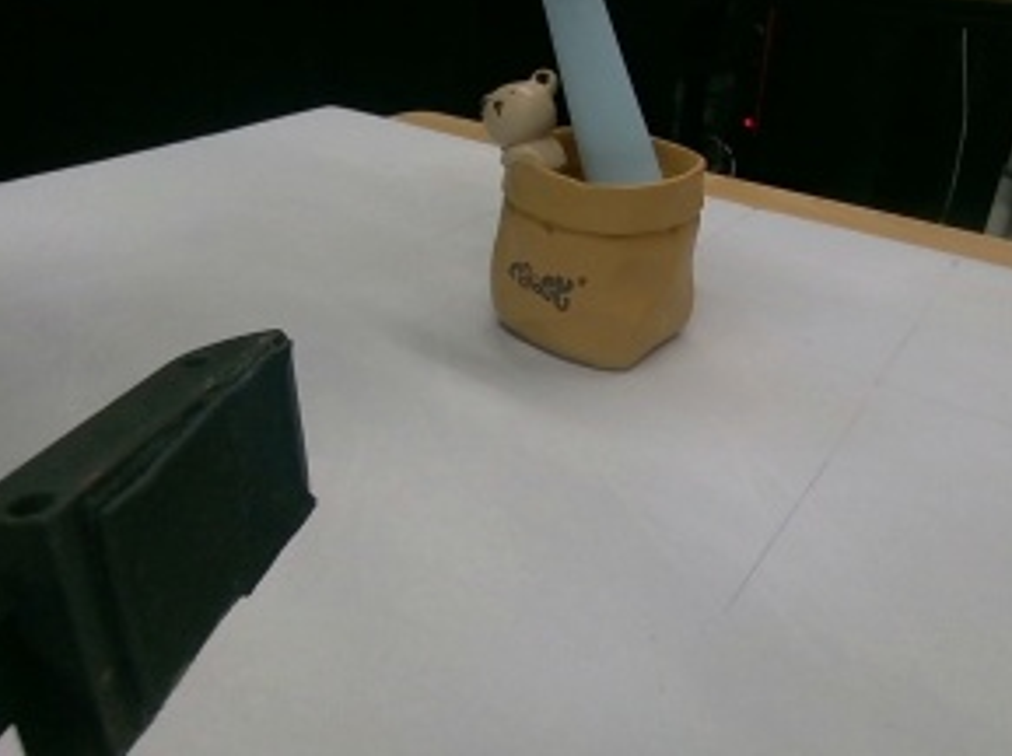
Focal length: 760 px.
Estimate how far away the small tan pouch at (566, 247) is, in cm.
29.5
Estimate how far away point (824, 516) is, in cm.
23.1
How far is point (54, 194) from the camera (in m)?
0.452
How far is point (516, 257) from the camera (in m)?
0.296
